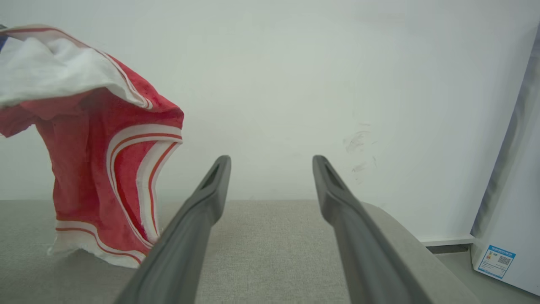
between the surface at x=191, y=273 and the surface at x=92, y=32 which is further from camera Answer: surface at x=92, y=32
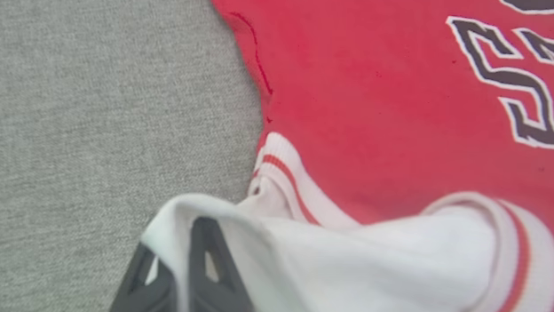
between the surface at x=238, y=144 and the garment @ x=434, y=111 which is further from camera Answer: garment @ x=434, y=111
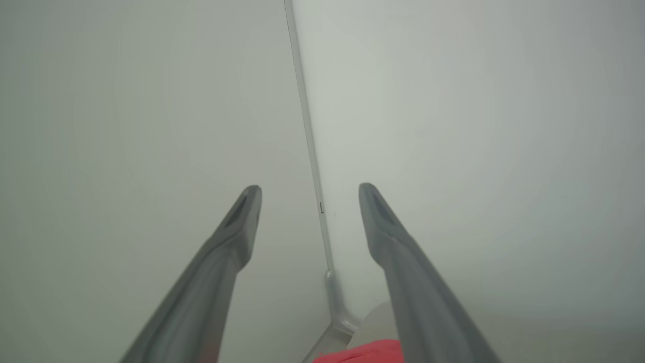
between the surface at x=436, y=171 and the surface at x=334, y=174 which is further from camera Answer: surface at x=334, y=174
